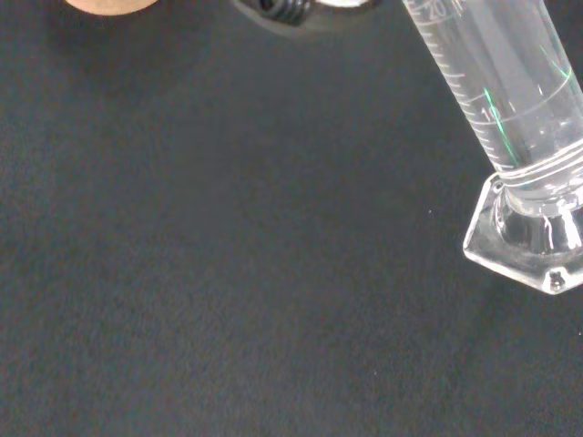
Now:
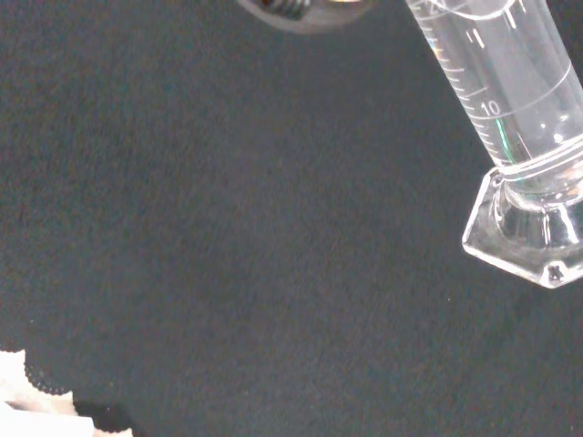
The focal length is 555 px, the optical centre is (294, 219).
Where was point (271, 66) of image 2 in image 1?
[163, 165]
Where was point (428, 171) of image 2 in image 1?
[328, 243]
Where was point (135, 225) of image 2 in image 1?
[40, 342]
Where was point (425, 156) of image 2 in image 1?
[322, 229]
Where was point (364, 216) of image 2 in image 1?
[272, 298]
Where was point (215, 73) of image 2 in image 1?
[110, 180]
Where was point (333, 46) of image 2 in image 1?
[219, 140]
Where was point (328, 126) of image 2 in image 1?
[224, 213]
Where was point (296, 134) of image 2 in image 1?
[194, 225]
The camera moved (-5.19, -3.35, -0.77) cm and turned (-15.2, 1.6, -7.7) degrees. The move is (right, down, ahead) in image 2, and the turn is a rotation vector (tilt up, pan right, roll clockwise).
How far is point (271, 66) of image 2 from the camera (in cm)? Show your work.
Match in image 1: (163, 165)
Lens distortion: small
With the camera's turn undone = (163, 165) rotated by (15.2, -1.6, 7.7) degrees = (156, -12)
Parallax in x = 156 - 271 = -115 px
Pixels from centre = 156 - 294 = -138 px
Depth = (focal length * move right - pixels from centre * move ahead) / parallax = (555 * (-5.19) - (-138) * (-0.77)) / (-115) = (-2880.45 - 106.26) / (-115) = -2986.71 / (-115) = 26.0 cm
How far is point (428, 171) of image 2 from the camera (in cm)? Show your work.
Match in image 1: (328, 243)
Lens distortion: small
With the camera's turn undone = (328, 243) rotated by (15.2, -1.6, 7.7) degrees = (320, 98)
Parallax in x = 320 - 428 = -108 px
Pixels from centre = 320 - 294 = 26 px
Depth = (focal length * move right - pixels from centre * move ahead) / parallax = (555 * (-5.19) - 26 * (-0.77)) / (-108) = (-2880.45 - (-20.02)) / (-108) = -2860.43 / (-108) = 26.5 cm
